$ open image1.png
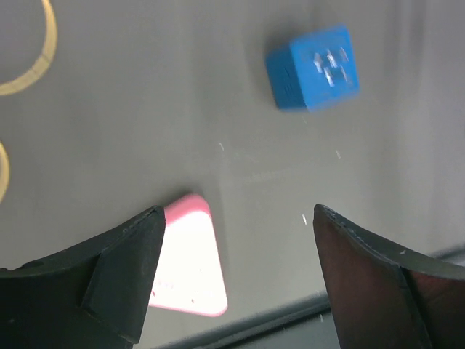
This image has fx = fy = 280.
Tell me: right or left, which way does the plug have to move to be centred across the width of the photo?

Left

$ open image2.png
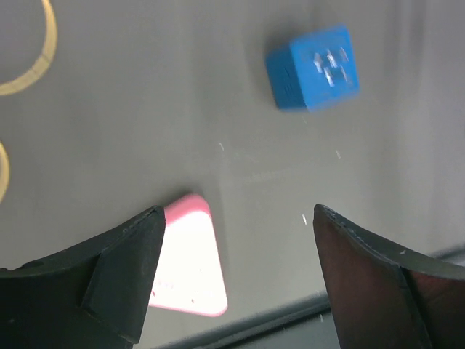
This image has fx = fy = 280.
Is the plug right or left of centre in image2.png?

Right

